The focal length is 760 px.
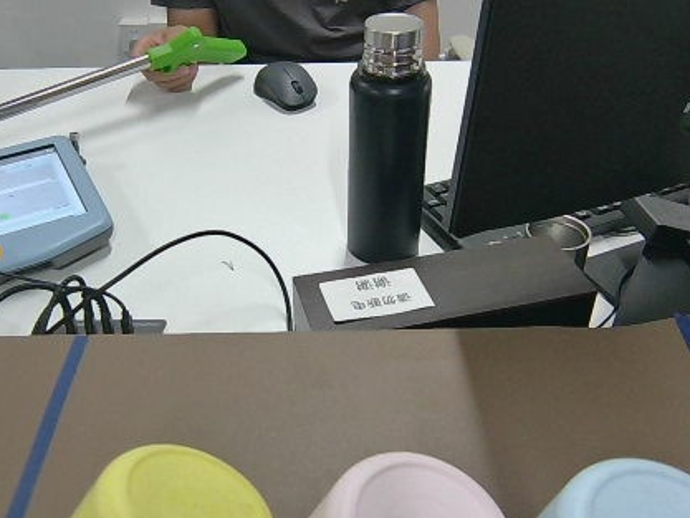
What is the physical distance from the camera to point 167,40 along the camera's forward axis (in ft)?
3.259

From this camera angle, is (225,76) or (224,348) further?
(225,76)

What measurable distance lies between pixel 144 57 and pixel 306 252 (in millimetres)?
392

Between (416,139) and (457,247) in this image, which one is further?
(457,247)

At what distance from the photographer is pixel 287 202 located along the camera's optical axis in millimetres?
822

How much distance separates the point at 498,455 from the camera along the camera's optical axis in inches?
16.91

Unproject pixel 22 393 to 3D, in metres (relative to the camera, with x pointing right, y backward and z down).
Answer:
(-0.199, -0.461, 0.083)

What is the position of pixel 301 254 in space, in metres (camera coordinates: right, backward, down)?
(-0.043, -0.751, -0.005)

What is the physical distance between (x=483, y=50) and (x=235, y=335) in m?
0.237

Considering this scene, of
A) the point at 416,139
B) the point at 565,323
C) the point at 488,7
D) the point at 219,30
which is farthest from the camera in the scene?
the point at 219,30

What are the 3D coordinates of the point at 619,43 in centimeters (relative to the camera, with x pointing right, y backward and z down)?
(17.2, -48.6, -13.5)

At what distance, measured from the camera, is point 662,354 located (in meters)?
0.493

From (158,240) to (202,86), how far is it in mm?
368

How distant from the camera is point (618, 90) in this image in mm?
512

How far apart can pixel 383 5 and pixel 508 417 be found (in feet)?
3.312

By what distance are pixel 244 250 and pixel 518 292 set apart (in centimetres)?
28.0

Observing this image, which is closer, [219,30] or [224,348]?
[224,348]

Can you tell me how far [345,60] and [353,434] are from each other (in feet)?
3.268

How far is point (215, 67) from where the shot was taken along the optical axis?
110.7 centimetres

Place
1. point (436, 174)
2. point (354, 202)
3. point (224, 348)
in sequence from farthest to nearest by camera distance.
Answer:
1. point (436, 174)
2. point (354, 202)
3. point (224, 348)

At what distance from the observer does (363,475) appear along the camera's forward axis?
0.221m

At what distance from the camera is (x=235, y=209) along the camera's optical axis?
80.8cm

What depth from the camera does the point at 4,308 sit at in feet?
2.226
